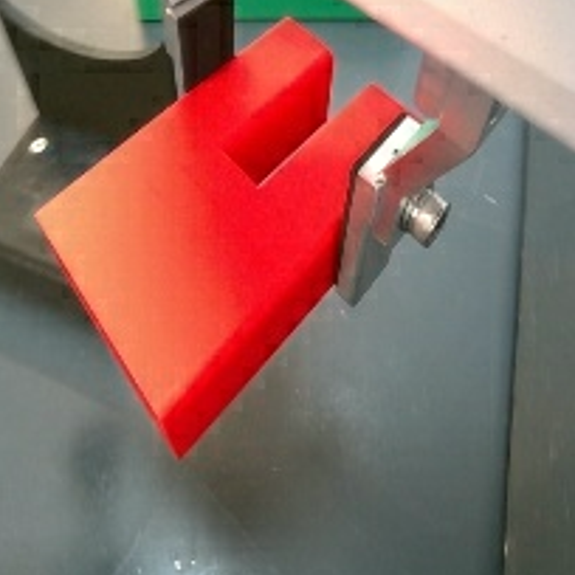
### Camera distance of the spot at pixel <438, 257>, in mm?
265 millimeters

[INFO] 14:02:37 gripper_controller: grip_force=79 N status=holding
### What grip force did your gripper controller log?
The logged grip force was 79 N.

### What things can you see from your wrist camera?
A red notched block, metal gripper fingers, a bolt, a grey surface and a strip of green.

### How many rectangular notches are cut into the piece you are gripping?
There is one notch cut into it.

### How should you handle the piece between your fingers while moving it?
Keep a firm, steady grip on its sides.

